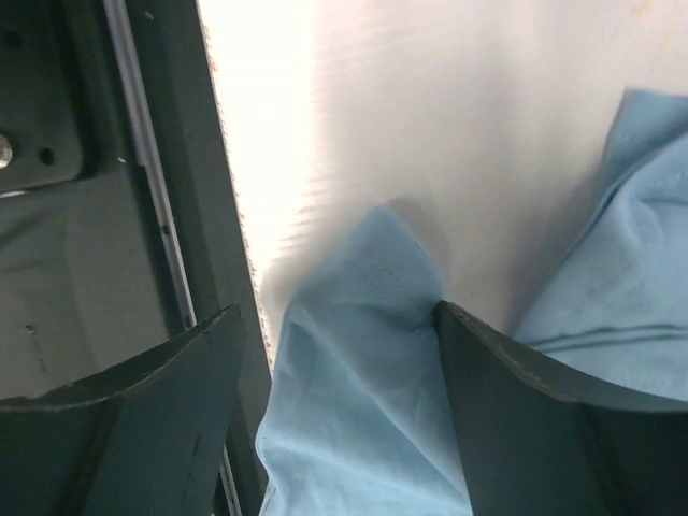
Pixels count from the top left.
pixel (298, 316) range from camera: 14.7 cm
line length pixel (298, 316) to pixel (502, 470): 8.1 cm
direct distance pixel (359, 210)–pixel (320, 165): 2.1 cm
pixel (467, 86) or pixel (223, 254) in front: Pixel (467, 86)
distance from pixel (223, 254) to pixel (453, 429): 10.3 cm
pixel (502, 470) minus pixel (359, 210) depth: -5.9 cm
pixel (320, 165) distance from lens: 14.7 cm
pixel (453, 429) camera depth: 13.6 cm
